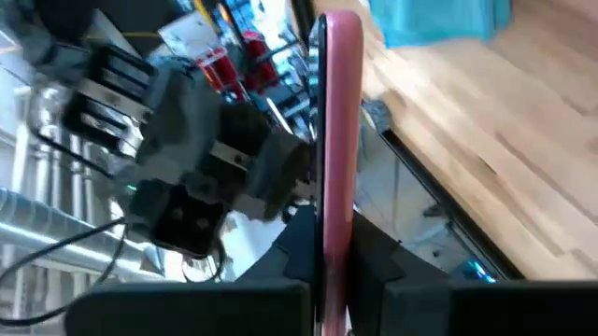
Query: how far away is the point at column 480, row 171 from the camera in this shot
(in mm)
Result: 373mm.
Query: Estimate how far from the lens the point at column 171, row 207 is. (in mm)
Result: 205mm.
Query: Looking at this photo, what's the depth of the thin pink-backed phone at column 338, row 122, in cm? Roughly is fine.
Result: 7cm.
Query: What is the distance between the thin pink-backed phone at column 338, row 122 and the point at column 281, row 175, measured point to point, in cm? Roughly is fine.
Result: 12cm.
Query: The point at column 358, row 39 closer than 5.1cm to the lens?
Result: No.
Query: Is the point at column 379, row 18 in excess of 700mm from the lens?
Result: No.
